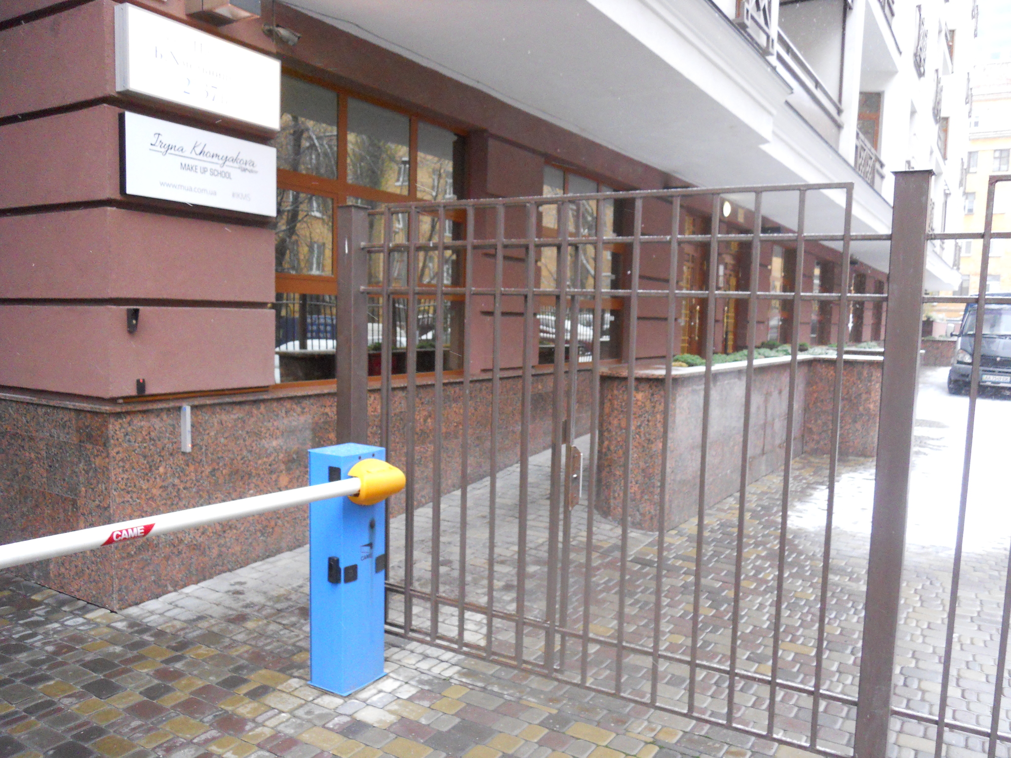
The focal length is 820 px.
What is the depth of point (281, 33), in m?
4.915
